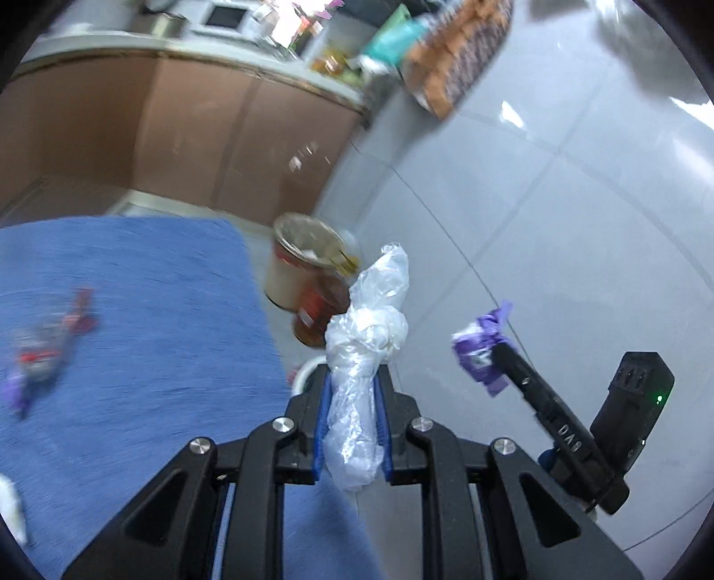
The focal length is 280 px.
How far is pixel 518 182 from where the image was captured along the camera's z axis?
1.396ft

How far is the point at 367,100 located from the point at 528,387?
104.9 cm

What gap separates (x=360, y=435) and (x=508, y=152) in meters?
0.609

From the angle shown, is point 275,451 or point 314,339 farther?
point 314,339

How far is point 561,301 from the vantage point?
324mm

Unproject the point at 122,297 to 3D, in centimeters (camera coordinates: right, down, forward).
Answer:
(-28.9, -0.3, 25.5)

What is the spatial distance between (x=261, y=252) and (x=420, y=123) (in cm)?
85.5

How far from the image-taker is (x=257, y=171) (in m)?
1.019

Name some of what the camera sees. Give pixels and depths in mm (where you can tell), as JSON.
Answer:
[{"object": "knotted clear plastic bag", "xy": [371, 330]}, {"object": "amber oil bottle", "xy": [321, 312], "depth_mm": 869}, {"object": "lined beige bucket", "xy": [299, 263], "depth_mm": 864}, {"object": "blue towel", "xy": [156, 312], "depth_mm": 272}, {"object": "purple scrap", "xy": [14, 388]}]

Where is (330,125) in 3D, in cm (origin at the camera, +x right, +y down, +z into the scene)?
(-8.7, -69.5, 92.7)

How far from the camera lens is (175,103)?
70.6cm

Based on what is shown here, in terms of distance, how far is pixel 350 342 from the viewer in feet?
0.367

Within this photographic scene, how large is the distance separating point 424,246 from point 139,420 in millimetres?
671

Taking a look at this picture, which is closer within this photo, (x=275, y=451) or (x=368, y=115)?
(x=275, y=451)

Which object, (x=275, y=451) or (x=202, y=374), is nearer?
(x=275, y=451)

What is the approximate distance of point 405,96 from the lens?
72.4 centimetres

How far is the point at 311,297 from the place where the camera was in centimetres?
87.6

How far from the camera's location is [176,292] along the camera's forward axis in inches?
12.09
